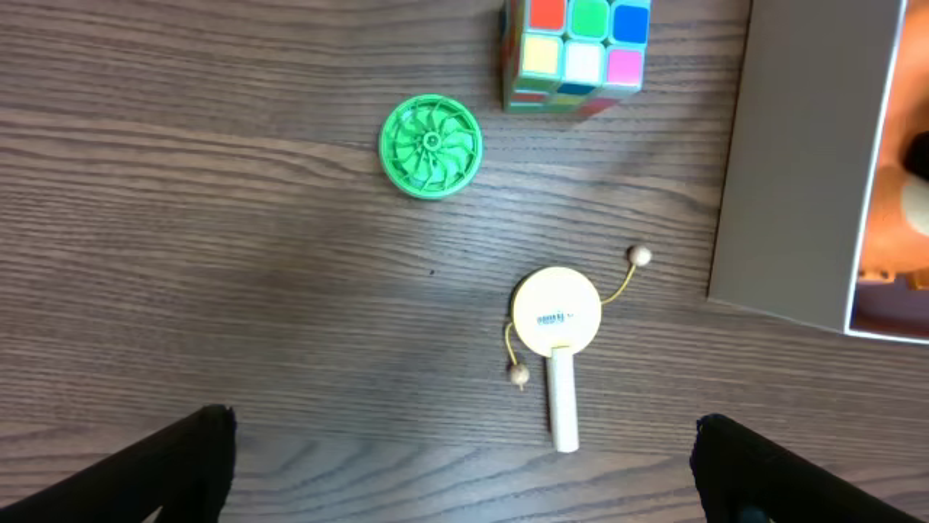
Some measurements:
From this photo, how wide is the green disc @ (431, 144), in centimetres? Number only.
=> 5.1
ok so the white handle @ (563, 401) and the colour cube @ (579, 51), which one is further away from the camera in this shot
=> white handle
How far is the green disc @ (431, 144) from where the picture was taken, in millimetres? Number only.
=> 233
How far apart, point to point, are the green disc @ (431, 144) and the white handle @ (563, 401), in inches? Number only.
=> 6.1
